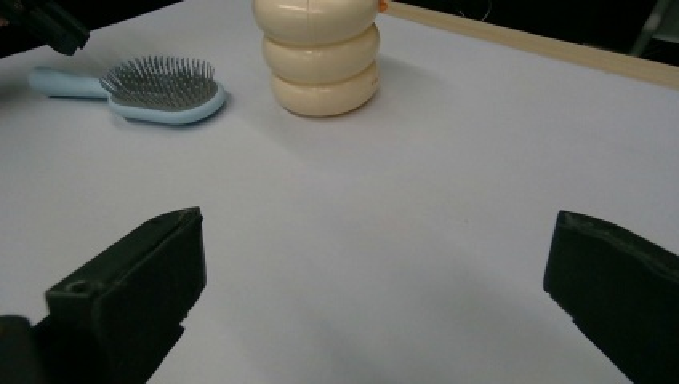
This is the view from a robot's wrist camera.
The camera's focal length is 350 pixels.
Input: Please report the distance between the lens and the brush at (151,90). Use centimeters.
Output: 32.7 cm.
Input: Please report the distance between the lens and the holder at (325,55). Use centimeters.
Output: 27.1 cm.
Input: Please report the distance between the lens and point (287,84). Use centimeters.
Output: 29.8 cm.
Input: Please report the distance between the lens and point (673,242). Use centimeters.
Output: 19.7 cm.
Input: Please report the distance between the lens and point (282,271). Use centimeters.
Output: 20.8 cm.
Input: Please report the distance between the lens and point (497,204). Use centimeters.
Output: 22.8 cm.
